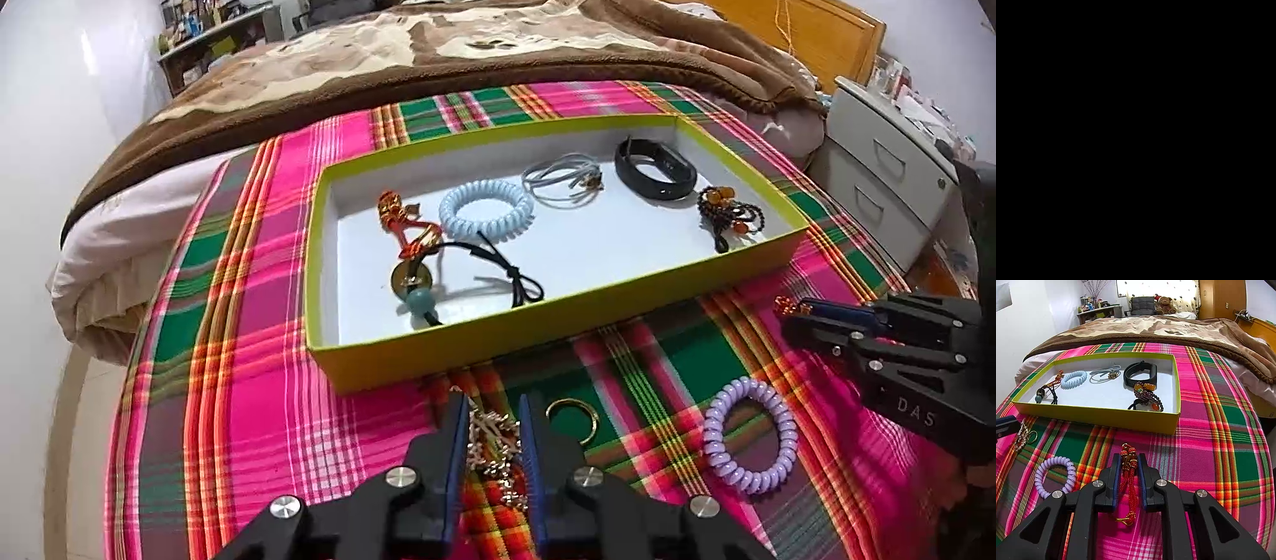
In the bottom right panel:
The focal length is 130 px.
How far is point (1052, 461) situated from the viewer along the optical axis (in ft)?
0.389

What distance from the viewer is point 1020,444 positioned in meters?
0.137

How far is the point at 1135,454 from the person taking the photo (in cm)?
12.3

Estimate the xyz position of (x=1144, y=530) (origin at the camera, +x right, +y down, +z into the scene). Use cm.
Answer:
(0.8, 9.1, 8.1)

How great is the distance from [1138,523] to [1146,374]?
8.52 inches

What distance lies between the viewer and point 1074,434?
5.90 inches

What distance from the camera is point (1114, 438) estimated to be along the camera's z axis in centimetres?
14.4

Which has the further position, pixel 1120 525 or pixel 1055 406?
pixel 1055 406

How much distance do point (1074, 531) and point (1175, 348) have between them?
38.9 centimetres

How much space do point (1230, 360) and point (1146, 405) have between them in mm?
477

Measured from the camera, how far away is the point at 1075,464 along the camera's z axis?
0.408ft

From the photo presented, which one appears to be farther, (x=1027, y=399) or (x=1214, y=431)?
(x=1027, y=399)

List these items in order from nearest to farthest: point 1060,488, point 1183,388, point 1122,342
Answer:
point 1060,488 → point 1183,388 → point 1122,342

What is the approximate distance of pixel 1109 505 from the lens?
6.3 centimetres

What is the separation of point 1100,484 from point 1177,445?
0.091 meters

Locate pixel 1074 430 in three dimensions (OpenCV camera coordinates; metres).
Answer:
(-0.078, 0.013, 0.154)

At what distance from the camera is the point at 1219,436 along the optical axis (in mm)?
135

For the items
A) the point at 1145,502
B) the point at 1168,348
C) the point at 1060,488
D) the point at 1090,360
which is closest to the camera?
the point at 1145,502

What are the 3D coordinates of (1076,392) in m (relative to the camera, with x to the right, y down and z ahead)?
(-0.099, -0.047, 0.203)

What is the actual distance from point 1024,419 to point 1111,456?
0.180m

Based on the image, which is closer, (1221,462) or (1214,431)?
(1221,462)

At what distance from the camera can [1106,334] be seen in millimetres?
490

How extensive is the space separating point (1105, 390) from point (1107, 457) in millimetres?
113
